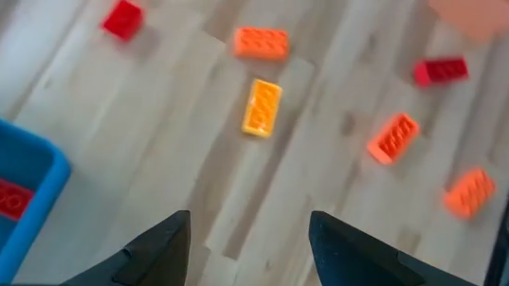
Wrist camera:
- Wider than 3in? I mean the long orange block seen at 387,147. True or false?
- False.
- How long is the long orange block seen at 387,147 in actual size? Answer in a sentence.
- In real life, the long orange block seen at 387,147 is about 3in long.
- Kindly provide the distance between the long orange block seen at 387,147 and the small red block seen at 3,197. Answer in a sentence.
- Measured point to point, the long orange block seen at 387,147 and the small red block seen at 3,197 are 18in apart.
